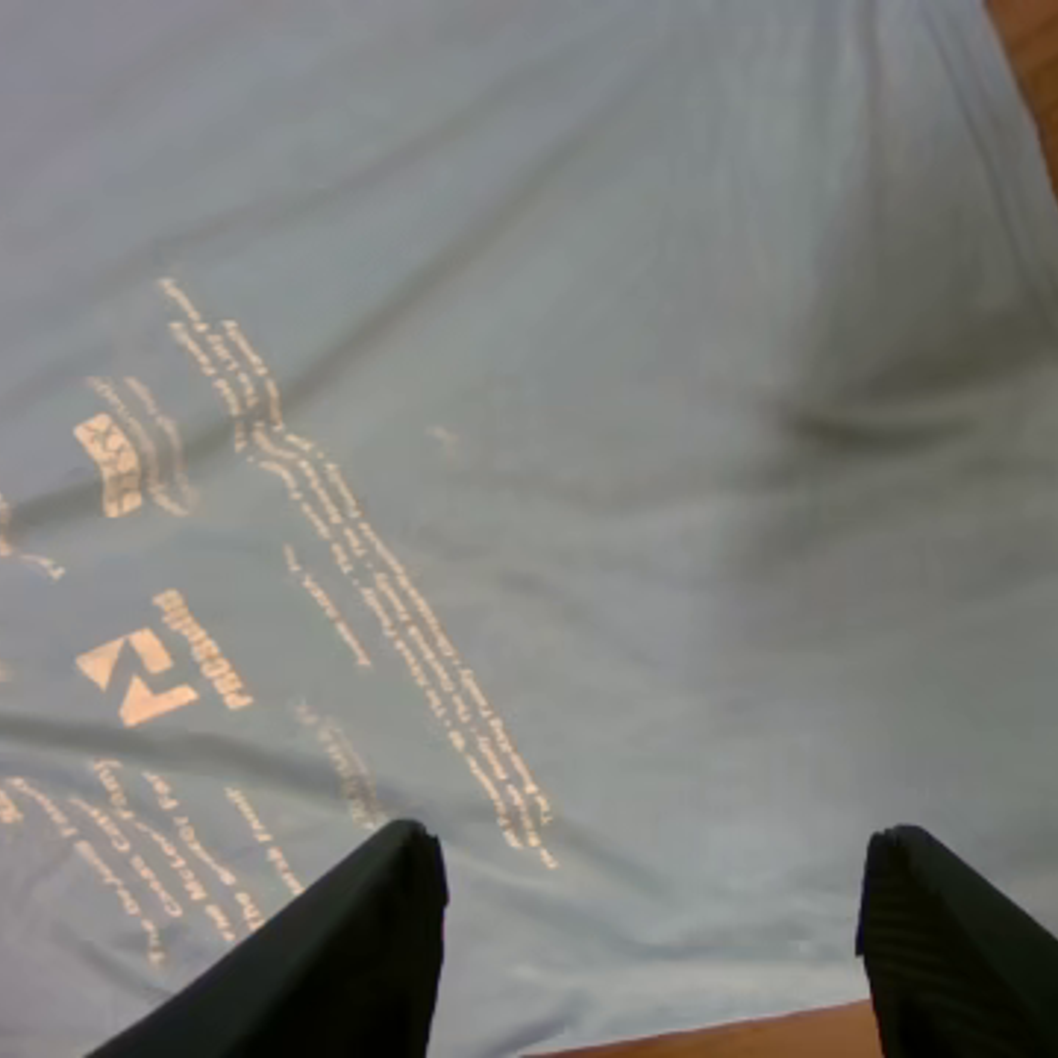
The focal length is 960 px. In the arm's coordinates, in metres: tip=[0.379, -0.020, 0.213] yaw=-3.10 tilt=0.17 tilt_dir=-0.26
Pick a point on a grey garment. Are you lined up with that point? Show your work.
Grey garment: at (439, 412)
Where the gripper would land: (769, 380)
Gap right in the image ≈ -0.110 m
Gap up in the image ≈ -0.015 m
Image right, in the arm's axes = (cos(yaw), sin(yaw)) = (cos(-3.10), sin(-3.10)) = (-0.999, -0.042)
Image up, in the arm's axes = (-sin(yaw), cos(yaw)) = (0.042, -0.999)
Move = gap right × image right + gap up × image up = -0.110 × (-0.999, -0.042) + (-0.015) × (0.042, -0.999) = (0.109, 0.020) m
Goal = tip + move = (0.379, -0.020) + (0.109, 0.020) = (0.488, 0.000) m
Length of the move = √(0.109² + 0.020²) = 0.111 m
Lined up (within 0.02 m)? 0.111 ≥ 0.02, so no
